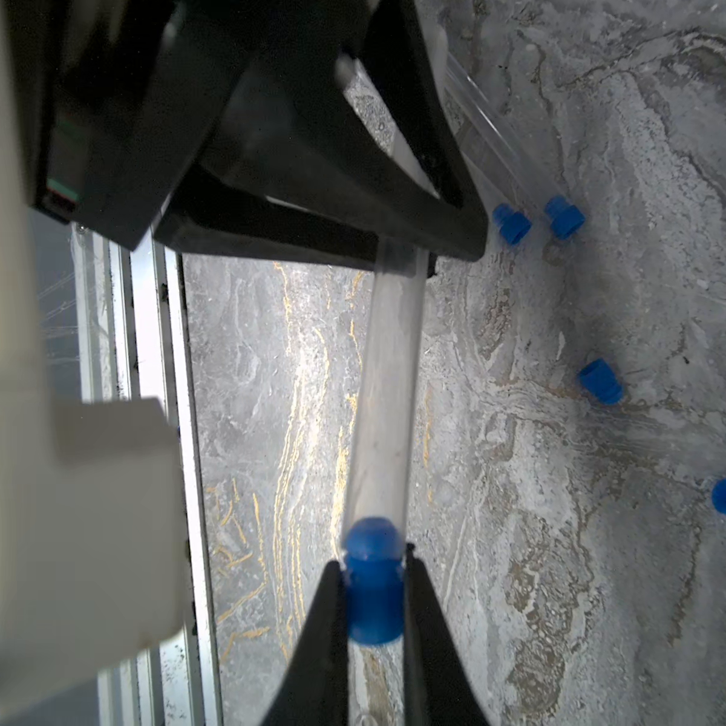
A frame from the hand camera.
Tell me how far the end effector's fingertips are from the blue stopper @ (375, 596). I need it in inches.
0.5 in
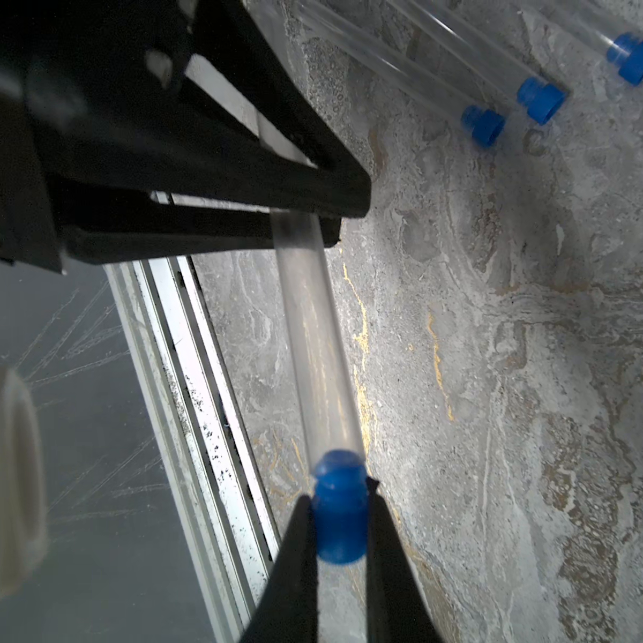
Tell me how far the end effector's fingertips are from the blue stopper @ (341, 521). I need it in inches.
0.5 in
